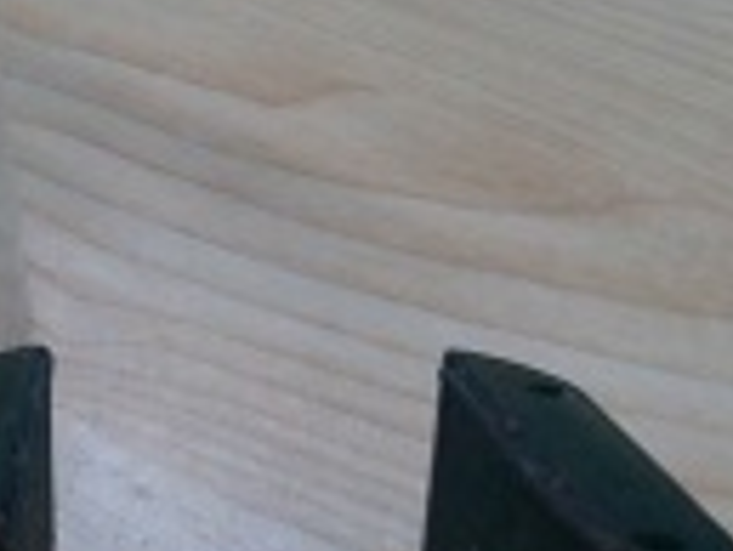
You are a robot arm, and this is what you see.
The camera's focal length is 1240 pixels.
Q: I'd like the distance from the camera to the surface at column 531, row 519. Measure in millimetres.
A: 87
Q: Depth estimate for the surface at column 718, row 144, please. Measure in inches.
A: 8.5
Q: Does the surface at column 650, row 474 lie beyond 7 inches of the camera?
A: no
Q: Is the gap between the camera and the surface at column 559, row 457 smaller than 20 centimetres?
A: yes
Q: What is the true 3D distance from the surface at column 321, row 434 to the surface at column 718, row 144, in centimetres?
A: 9.0
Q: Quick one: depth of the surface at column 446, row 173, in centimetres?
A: 20.5
